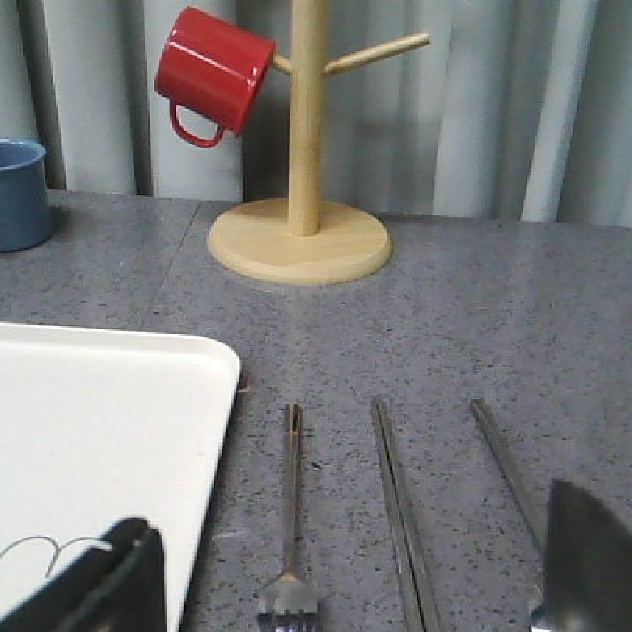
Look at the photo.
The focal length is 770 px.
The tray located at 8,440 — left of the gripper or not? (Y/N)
Y
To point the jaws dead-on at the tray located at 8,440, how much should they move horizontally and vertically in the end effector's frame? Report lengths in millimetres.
left: 180 and down: 111
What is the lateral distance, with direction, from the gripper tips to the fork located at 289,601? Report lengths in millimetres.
left: 28
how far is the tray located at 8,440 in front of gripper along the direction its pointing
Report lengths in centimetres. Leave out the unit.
26.2
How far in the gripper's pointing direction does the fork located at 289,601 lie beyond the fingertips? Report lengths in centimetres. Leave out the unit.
16.9
